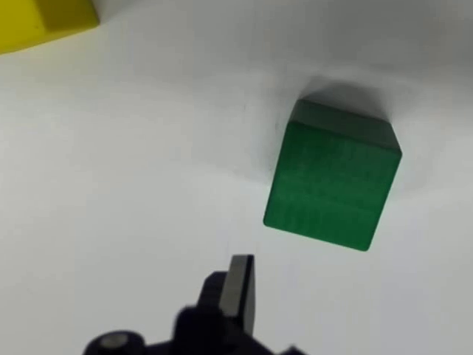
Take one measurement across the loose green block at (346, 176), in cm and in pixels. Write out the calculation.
Actual size ~ 5.0 cm
Endpoints: (277, 159), (391, 188)
Size in pixels = sqrt((391 - 277)**2 + (188 - 159)**2) = 118 px
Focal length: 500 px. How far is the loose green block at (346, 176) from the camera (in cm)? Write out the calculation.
Distance = focal length * actual size / size in pixels = 500 * 5.0 / 118 = 21.2 cm
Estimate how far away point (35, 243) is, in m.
0.299
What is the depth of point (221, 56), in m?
0.247
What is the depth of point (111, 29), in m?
0.246
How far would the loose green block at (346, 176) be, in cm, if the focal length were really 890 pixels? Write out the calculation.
Distance = focal length * actual size / size in pixels = 890 * 5.0 / 118 = 37.7 cm
